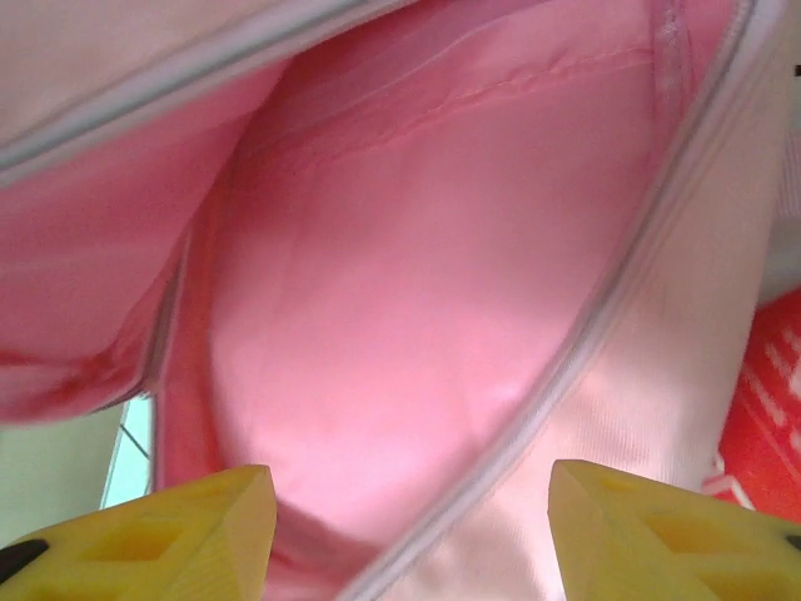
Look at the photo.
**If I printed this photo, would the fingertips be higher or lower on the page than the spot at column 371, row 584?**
Higher

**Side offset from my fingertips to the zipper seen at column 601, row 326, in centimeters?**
Right 5.6 cm

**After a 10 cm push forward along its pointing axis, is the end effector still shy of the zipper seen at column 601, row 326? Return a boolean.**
False

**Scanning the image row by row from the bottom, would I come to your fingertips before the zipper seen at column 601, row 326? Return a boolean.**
True

